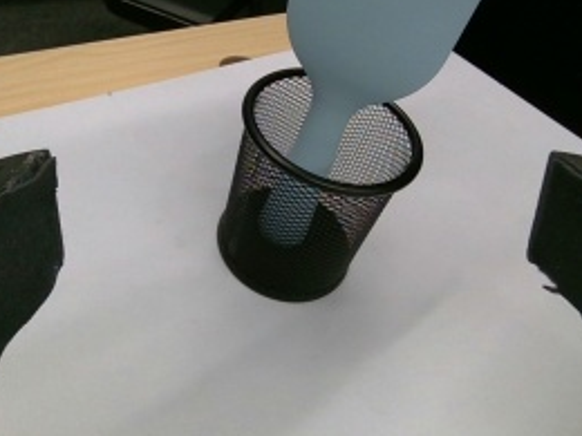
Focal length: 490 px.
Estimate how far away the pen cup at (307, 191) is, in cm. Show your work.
Actual size ≈ 7.2 cm
Endpoints: (236, 165), (376, 217)
Size in pixels = √((376 - 236)² + (217 - 165)²) = 149 px
Distance from the camera = focal length · actual size / size in pixels = 490 · 7.2 / 149 = 23.7 cm
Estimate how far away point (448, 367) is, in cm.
26.8
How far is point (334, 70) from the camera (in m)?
0.21
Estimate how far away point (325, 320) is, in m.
0.27
